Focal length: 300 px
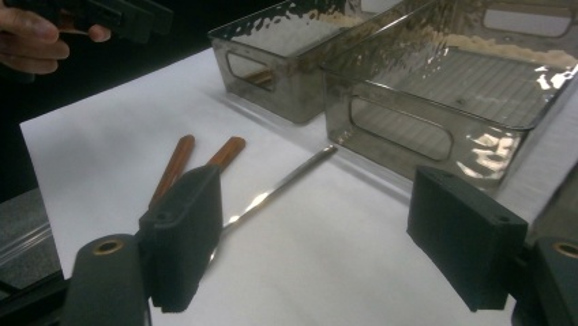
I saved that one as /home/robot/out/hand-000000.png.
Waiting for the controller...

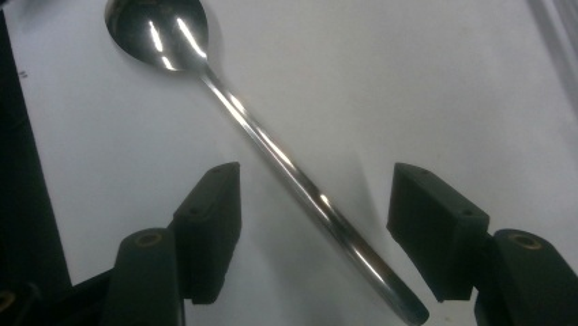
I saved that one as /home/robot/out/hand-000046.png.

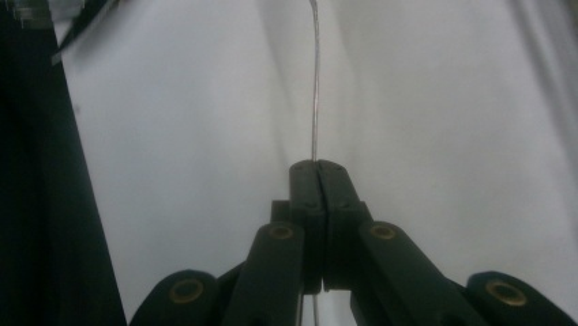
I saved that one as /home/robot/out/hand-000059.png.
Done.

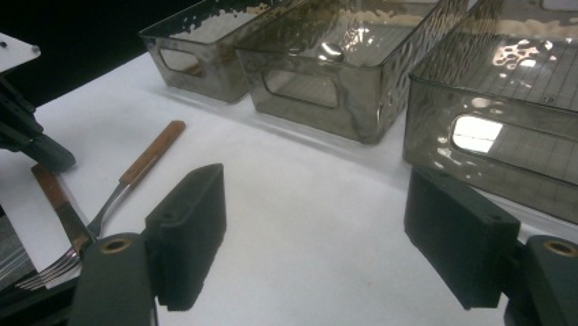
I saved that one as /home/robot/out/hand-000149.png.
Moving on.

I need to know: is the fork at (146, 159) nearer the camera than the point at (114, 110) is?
Yes
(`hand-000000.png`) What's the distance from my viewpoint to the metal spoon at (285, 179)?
The metal spoon at (285, 179) sits 260 mm from the camera.
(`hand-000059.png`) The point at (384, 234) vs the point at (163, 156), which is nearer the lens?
Checking the point at (384, 234) against the point at (163, 156), the one with less depth is the point at (384, 234).
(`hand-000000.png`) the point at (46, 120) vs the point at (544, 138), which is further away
Checking the point at (46, 120) against the point at (544, 138), the farther from the camera turns out to be the point at (46, 120).
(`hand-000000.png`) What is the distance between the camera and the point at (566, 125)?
The depth of the point at (566, 125) is 266 mm.
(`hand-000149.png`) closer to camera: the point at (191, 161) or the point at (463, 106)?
Of the point at (191, 161) and the point at (463, 106), the one in front from the camera's view is the point at (463, 106).
